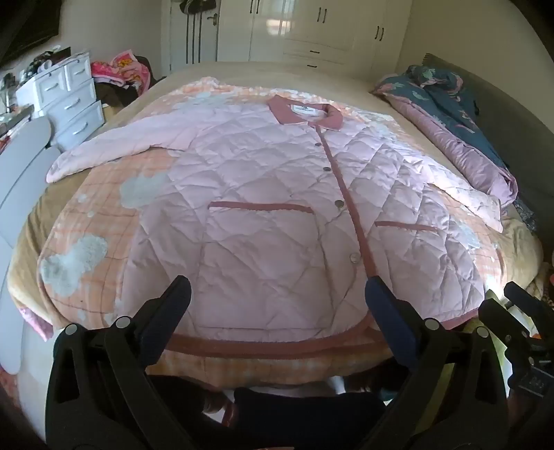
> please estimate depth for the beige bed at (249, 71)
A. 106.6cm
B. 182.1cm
A
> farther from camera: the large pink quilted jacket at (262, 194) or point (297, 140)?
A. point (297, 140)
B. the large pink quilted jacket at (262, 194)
A
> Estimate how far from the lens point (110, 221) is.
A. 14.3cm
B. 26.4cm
B
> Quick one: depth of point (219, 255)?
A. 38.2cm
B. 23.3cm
B
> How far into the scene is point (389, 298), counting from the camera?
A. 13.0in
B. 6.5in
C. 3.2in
C
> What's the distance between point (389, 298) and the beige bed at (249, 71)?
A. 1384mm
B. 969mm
A
